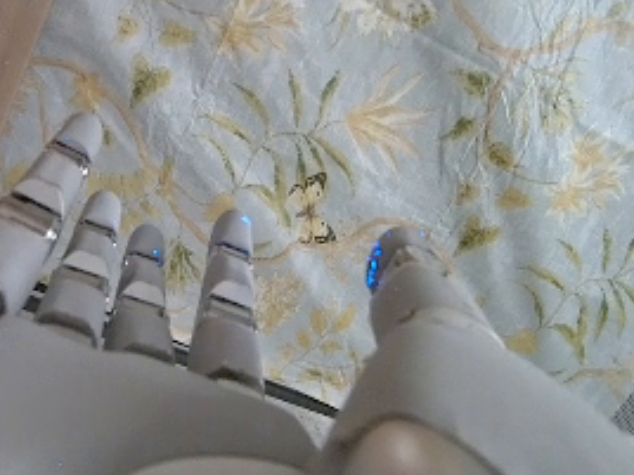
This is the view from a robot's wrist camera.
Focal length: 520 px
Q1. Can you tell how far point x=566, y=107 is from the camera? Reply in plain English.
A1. 678 millimetres.

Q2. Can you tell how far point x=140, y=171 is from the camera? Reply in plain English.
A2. 576 millimetres.

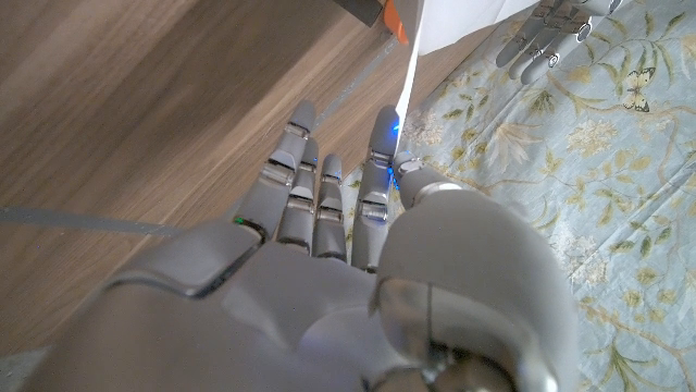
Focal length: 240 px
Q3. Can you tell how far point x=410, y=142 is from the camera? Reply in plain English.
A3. 628 millimetres.

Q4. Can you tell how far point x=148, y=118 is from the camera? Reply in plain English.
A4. 230 millimetres.

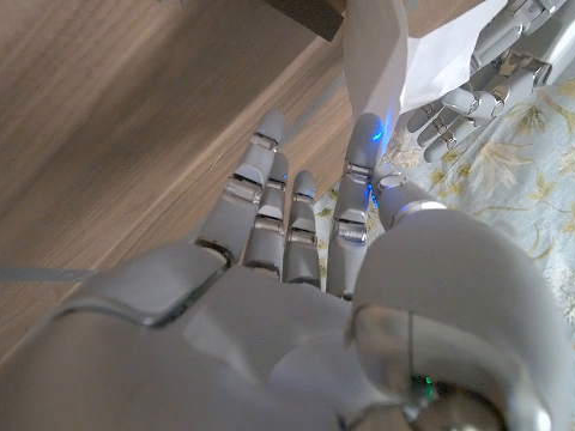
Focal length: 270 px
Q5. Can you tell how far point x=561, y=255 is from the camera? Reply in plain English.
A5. 424 millimetres.

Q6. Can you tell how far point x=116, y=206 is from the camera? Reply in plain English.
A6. 309 millimetres.

